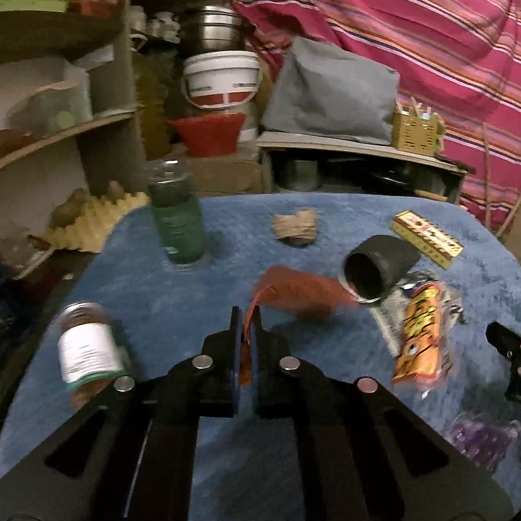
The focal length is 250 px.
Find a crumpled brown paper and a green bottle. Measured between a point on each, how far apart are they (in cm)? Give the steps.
Crumpled brown paper: at (295, 227), depth ≈ 31.1 cm
Green bottle: at (176, 221), depth ≈ 24.9 cm
Difference in the image plane ≈ 13.4 cm
Depth difference = 31.1 - 24.9 = 6.2 cm
Distance = √(difference in the image plane² + depth difference²) = √(13.4² + 6.2²) = 14.8 cm
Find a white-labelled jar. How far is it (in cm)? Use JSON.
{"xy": [90, 350], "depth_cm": 14.8}
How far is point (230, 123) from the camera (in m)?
0.671
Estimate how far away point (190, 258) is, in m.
0.289
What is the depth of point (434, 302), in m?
0.173
